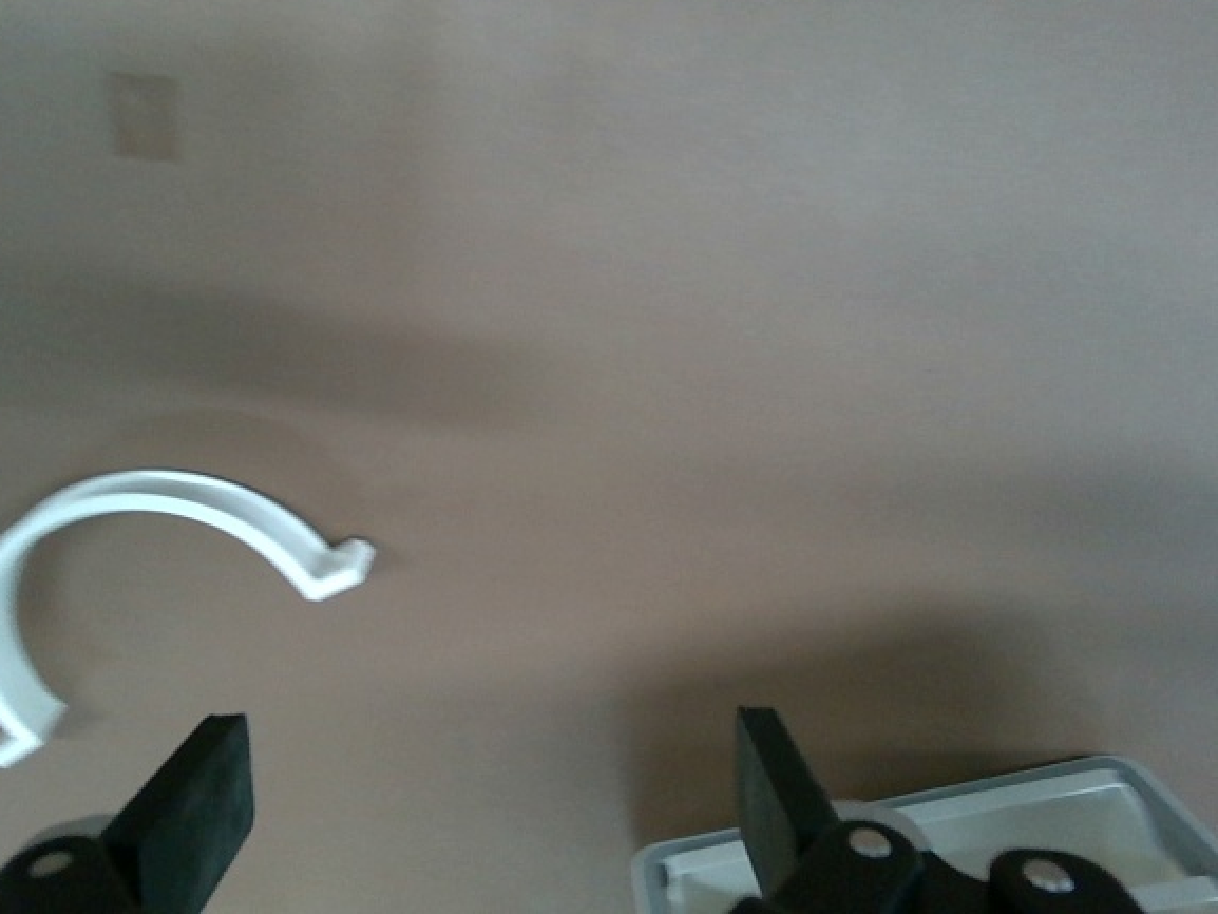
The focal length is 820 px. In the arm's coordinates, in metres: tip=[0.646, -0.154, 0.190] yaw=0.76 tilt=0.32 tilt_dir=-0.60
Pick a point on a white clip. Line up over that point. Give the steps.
White clip: at (24, 708)
Going straight down, the gripper lands at: (489, 381)
Offset right in the picture ≈ -0.217 m
Offset up in the picture ≈ -0.141 m
Picture right, in the arm's axes = (cos(yaw), sin(yaw)) = (cos(0.76), sin(0.76)) = (0.725, 0.689)
Picture up, in the arm's axes = (-sin(yaw), cos(yaw)) = (-0.689, 0.725)
Move = offset right · picture right + offset up · picture up = -0.217 · (0.725, 0.689) + (-0.141) · (-0.689, 0.725) = (-0.060, -0.252) m
Goal = tip + move = (0.646, -0.154) + (-0.060, -0.252) = (0.586, -0.406) m
Length of the move = √((-0.060)² + (-0.252)²) = 0.259 m
Lined up to begin with (within 0.02 m)? 0.259 ≥ 0.02, so no
